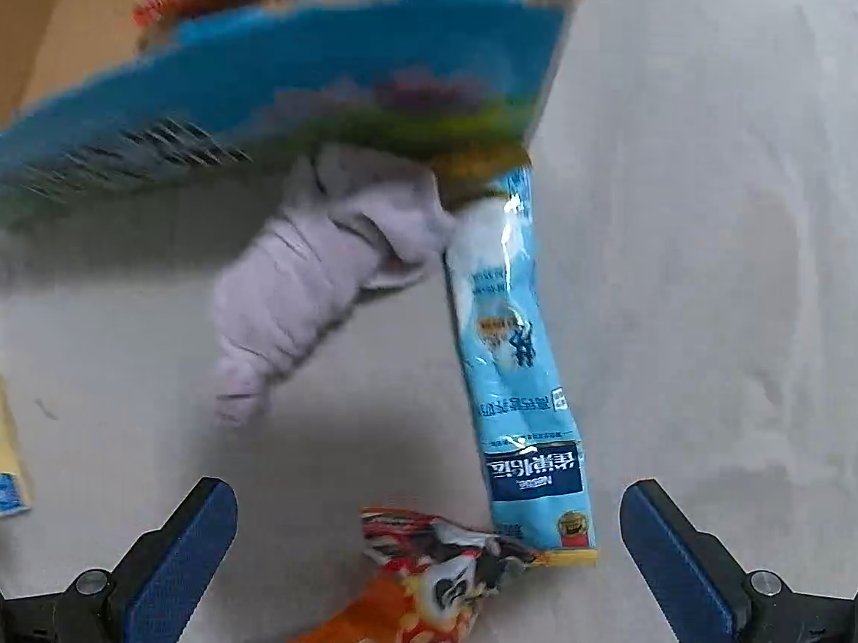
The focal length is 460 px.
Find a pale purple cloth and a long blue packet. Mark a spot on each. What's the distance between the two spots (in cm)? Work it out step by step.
Pale purple cloth: pixel (361, 218), depth ≈ 15.1 cm
Long blue packet: pixel (528, 438), depth ≈ 16.5 cm
Offset across the image ≈ 9.7 cm
Depth offset = 16.5 - 15.1 = 1.4 cm
Distance = √(offset across the image² + depth offset²) = √(9.7² + 1.4²) = 9.8 cm
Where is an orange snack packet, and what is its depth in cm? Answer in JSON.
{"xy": [415, 614], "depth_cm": 14.2}
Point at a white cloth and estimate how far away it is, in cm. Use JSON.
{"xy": [724, 227], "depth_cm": 16.5}
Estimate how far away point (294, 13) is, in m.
0.071
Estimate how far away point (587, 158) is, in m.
0.167
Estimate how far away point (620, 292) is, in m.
0.170
